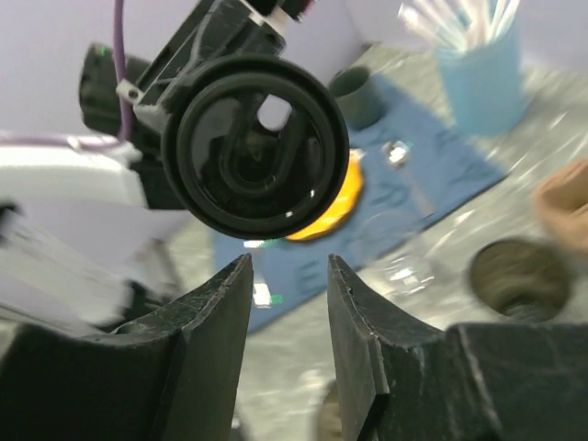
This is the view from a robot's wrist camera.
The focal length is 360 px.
The spot at (128,127) has a depth from the camera of 30.2 cm.
The camera is separated from the spot at (540,57) by 57.9 cm.
Comparing the spot at (476,171) and the spot at (147,16), the smaller distance from the camera belongs to the spot at (476,171).
Taking depth into account, the spot at (128,127) and the spot at (147,16) are 49.0 cm apart.
The camera is separated from the spot at (457,135) by 58.5 cm.
The spot at (433,192) appears at a camera distance of 54.8 cm.
A straight line from the spot at (457,135) to the spot at (506,156) would be 8.9 cm long.
